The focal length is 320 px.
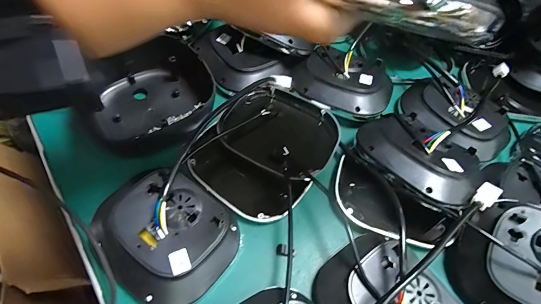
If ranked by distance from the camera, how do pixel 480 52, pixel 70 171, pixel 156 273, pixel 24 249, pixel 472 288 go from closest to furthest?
pixel 156 273 < pixel 472 288 < pixel 70 171 < pixel 480 52 < pixel 24 249

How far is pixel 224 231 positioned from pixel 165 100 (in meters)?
0.209

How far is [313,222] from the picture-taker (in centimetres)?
35.6

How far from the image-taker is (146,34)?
19.7 cm

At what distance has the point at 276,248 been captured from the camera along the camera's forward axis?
1.098 feet

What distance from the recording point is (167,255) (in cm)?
29.0

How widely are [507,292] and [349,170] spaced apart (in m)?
0.193

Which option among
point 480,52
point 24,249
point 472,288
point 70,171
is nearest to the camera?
point 472,288

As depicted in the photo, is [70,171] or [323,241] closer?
[323,241]

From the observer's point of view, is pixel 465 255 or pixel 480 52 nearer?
pixel 465 255

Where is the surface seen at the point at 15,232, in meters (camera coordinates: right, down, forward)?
(-0.612, 0.193, 0.754)

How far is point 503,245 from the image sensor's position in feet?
1.004

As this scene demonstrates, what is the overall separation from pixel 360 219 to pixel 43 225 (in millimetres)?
788

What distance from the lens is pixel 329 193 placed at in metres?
0.371

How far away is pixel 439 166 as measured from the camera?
34.2 centimetres

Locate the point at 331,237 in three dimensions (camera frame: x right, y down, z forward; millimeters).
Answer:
(68, 95, 355)

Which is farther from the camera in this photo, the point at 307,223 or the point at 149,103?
the point at 149,103

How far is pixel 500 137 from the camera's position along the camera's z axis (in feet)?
1.359

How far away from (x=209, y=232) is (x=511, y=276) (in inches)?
11.17

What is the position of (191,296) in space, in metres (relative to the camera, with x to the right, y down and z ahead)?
(-0.072, 0.131, 0.287)

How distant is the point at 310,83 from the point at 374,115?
0.094 meters

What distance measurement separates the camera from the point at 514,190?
363 mm

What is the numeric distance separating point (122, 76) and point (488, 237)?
453 millimetres
